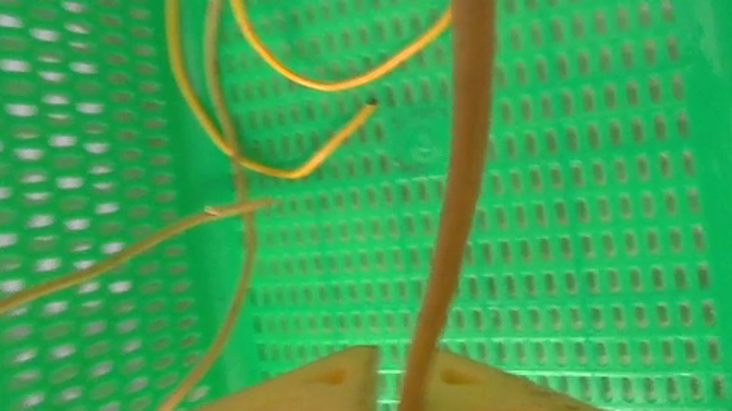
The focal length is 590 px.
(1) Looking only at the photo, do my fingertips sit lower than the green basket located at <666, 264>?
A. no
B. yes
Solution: B
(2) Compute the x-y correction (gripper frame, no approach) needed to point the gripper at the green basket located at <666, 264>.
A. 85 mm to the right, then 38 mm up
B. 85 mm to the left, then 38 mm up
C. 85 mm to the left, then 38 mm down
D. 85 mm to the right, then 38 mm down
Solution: D
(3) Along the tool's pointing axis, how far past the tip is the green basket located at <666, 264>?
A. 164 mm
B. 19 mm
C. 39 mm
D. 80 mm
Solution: D
